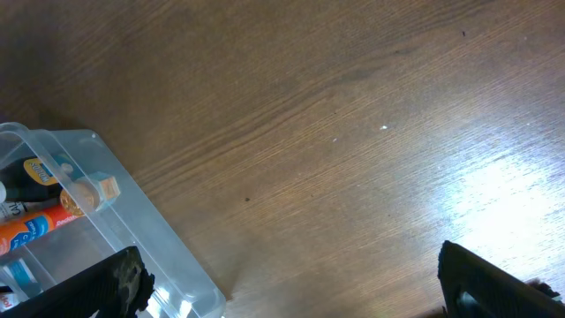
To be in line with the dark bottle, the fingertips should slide 27 cm left.
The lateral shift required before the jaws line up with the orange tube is 26 cm left.
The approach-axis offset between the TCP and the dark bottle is 19 cm.
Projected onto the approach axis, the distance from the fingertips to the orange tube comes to 15 cm.
